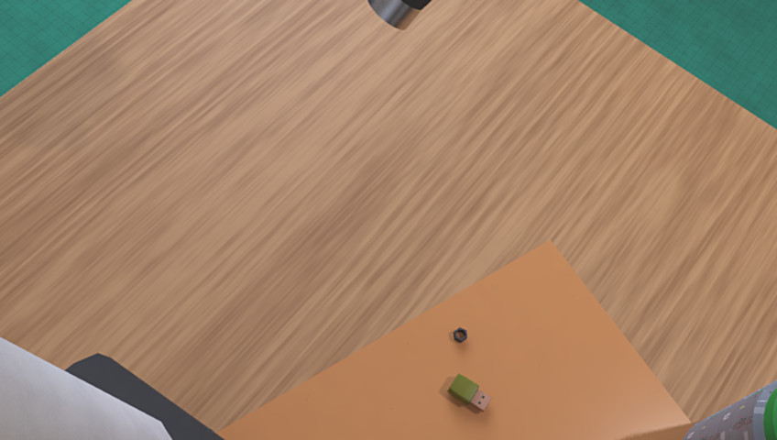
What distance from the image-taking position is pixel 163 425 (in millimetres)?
421

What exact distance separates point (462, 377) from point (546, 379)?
0.225ft

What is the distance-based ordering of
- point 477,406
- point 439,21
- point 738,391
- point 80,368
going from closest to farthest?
point 80,368 < point 477,406 < point 738,391 < point 439,21

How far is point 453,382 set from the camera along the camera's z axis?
61.3 cm

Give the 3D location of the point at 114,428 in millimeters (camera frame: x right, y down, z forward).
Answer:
(-101, 77, 304)

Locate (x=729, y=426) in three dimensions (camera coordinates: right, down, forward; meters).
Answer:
(0.225, 0.136, 0.545)

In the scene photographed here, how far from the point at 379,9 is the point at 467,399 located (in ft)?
0.955

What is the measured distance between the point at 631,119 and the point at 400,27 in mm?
348

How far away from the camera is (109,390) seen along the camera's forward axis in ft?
1.391

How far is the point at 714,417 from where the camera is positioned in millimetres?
584

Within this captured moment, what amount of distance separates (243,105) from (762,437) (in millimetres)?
472

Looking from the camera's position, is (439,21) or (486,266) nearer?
(486,266)

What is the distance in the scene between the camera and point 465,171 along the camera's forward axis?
71.1cm

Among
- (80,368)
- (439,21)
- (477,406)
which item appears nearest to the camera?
(80,368)

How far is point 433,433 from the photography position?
60.3cm

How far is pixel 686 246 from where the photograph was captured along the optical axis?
0.704m

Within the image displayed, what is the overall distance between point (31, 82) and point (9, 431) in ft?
1.840

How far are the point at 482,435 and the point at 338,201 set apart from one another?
0.219 m

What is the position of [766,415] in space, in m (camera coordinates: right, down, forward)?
(0.232, 0.120, 0.508)

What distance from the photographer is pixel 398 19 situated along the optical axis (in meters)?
0.482

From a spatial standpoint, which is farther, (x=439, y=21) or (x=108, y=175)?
(x=439, y=21)

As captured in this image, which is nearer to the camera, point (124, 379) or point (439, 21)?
point (124, 379)

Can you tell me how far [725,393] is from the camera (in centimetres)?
64.6
